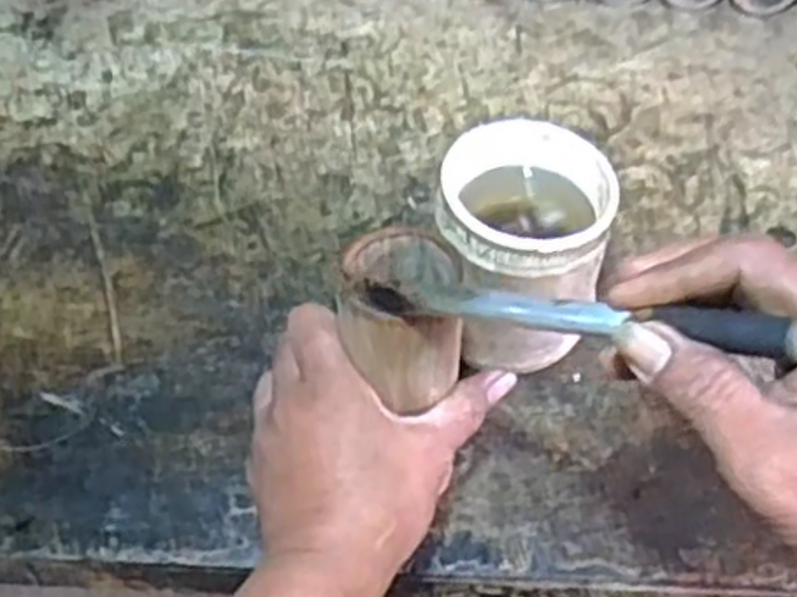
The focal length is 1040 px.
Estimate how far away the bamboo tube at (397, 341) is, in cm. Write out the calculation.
Endpoints: (397, 226), (401, 416)
True size ≈ 8.7 cm
Size in pixels = √((401 − 397)² + (416 − 226)²) = 190 px
Distance from the camera = focal length × true size ÷ size in pixels = 1040 × 8.7 ÷ 190 = 47.6 cm
